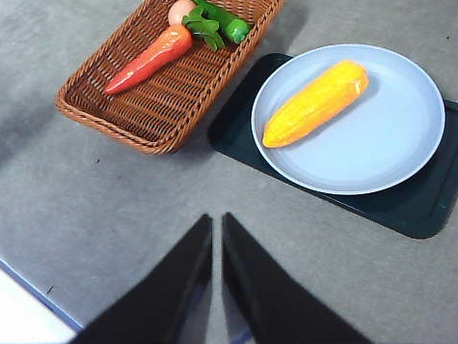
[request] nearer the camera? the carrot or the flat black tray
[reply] The flat black tray, I think.
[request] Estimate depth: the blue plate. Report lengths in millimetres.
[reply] I'd estimate 458 millimeters.
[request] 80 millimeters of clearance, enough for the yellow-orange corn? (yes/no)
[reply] yes
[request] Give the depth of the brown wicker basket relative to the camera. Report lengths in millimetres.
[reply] The depth is 556 millimeters.
